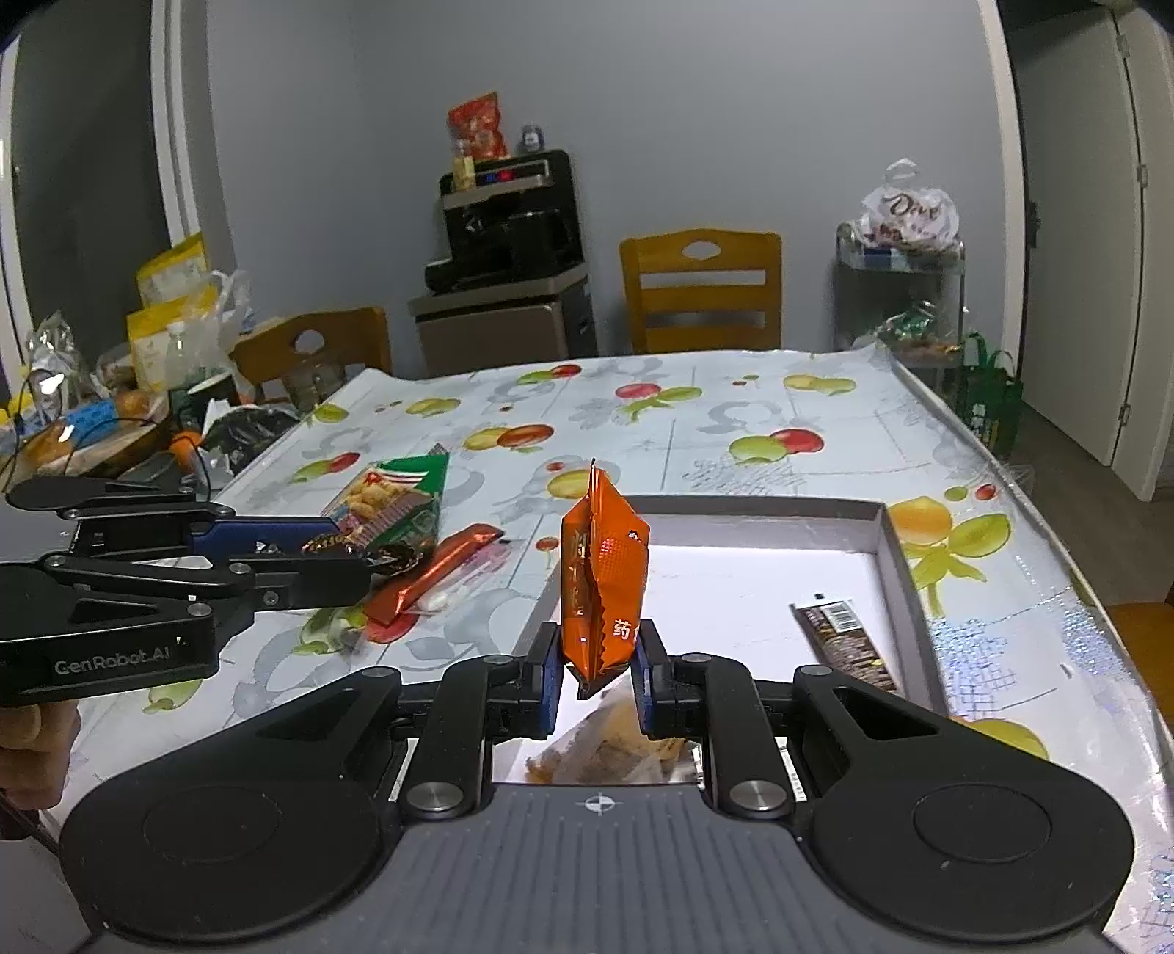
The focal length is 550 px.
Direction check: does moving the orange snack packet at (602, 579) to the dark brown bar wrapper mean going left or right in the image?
Right
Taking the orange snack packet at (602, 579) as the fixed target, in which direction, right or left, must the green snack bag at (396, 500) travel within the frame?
Right
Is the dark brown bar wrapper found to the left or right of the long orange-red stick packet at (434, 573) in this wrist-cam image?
Right
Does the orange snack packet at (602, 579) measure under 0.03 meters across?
Yes
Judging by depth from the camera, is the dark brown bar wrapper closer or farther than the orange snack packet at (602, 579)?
Farther
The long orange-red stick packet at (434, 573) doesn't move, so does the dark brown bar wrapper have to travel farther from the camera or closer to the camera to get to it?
Farther
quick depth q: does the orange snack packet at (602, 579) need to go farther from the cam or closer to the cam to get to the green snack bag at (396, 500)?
Farther
